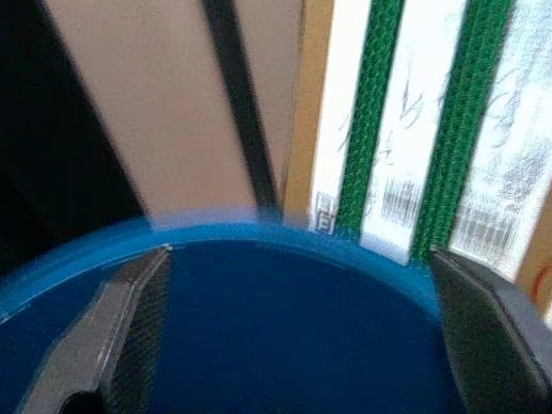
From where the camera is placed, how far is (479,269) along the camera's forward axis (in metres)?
0.10

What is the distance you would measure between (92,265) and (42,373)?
159 millimetres

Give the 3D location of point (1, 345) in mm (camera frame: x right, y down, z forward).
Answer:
(-143, 72, 219)

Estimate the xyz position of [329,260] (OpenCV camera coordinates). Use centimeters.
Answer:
(2.4, 2.4, 19.5)

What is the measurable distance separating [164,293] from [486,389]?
7.0cm

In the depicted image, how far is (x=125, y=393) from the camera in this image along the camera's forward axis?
7.4 cm

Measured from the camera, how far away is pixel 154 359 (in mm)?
92

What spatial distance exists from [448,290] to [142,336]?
2.68 inches

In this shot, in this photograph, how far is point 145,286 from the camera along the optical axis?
0.09 m

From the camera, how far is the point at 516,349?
0.08 m

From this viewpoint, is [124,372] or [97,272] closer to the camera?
[124,372]

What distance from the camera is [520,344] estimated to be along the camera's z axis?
0.07m

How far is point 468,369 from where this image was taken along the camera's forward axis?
0.09 metres

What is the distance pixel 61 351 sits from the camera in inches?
2.76

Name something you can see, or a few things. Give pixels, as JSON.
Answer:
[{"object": "blue inner wall", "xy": [267, 305]}]

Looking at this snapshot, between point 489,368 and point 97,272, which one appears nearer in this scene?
point 489,368

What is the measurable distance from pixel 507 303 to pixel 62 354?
8.0 cm
